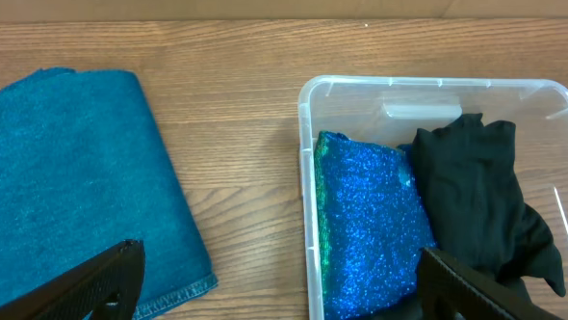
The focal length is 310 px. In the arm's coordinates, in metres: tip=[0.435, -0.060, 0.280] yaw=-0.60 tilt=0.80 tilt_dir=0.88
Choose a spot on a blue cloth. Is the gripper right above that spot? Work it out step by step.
Blue cloth: at (76, 190)
Where the gripper would land: (255, 259)
Offset right in the image ≈ -0.187 m
Offset up in the image ≈ 0.065 m
Image right, in the arm's axes = (cos(yaw), sin(yaw)) = (cos(-0.60), sin(-0.60)) = (0.825, -0.565)
Image up, in the arm's axes = (-sin(yaw), cos(yaw)) = (0.565, 0.825)
Move = offset right * image right + offset up * image up = -0.187 * (0.825, -0.565) + 0.065 * (0.565, 0.825) = (-0.118, 0.159) m
Target = tip + move = (0.435, -0.060) + (-0.118, 0.159) = (0.317, 0.099) m
Length of the move = sqrt((-0.118)^2 + 0.159^2) = 0.198 m
Lined up (within 0.02 m)? 0.198 >= 0.02, so no
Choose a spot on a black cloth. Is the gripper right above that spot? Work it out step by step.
Black cloth: at (491, 231)
Where the gripper would land: (255, 259)
Offset right in the image ≈ 0.237 m
Offset up in the image ≈ 0.026 m
Image right, in the arm's axes = (cos(yaw), sin(yaw)) = (cos(-0.60), sin(-0.60)) = (0.825, -0.565)
Image up, in the arm's axes = (-sin(yaw), cos(yaw)) = (0.565, 0.825)
Move = offset right * image right + offset up * image up = 0.237 * (0.825, -0.565) + 0.026 * (0.565, 0.825) = (0.210, -0.112) m
Target = tip + move = (0.435, -0.060) + (0.210, -0.112) = (0.645, -0.172) m
Length of the move = sqrt(0.210^2 + (-0.112)^2) = 0.238 m
Lined up (within 0.02 m)? 0.238 >= 0.02, so no
